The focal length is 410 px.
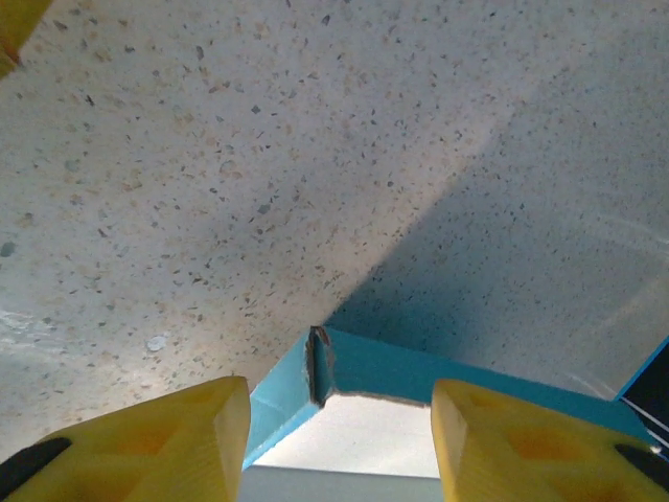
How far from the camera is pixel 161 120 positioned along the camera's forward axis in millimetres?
132

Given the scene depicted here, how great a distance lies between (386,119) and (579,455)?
145 millimetres

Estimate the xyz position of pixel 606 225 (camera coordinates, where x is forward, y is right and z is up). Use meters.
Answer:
(0.326, 0.220, 0.020)

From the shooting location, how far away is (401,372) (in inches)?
5.71

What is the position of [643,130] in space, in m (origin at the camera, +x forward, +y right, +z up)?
(0.288, 0.221, 0.086)

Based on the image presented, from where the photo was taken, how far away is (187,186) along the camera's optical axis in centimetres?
14.6

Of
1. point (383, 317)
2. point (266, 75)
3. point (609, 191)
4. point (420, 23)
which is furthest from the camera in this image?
point (609, 191)

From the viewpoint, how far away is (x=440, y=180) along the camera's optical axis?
20.8cm

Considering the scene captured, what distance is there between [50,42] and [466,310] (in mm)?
255

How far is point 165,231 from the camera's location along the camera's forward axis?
0.490 feet

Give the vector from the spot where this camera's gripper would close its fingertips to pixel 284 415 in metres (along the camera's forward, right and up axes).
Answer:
(0.041, -0.018, -0.020)

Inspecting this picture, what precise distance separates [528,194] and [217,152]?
0.194 m

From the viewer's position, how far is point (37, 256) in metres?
0.132

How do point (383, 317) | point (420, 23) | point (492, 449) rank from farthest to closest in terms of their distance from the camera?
point (383, 317), point (420, 23), point (492, 449)

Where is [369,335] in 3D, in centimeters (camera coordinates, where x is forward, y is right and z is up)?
(23.6, 2.0, -4.9)

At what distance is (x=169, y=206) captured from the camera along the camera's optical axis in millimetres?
146

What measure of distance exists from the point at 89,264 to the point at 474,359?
27.2 cm

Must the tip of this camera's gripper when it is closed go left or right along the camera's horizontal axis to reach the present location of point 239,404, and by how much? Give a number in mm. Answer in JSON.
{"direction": "left", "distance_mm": 21}

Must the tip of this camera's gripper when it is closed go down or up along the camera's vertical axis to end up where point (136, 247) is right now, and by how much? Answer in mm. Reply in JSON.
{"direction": "up", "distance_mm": 35}

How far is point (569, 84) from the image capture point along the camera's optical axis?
0.737ft

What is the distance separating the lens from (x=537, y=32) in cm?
19.6

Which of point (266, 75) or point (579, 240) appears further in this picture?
point (579, 240)

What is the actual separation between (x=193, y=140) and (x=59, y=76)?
0.041 metres

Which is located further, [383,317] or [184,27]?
[383,317]

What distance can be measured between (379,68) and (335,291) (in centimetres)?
10.5

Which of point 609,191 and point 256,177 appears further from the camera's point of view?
point 609,191

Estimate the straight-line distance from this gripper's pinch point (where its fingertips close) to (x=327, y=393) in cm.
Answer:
2.9
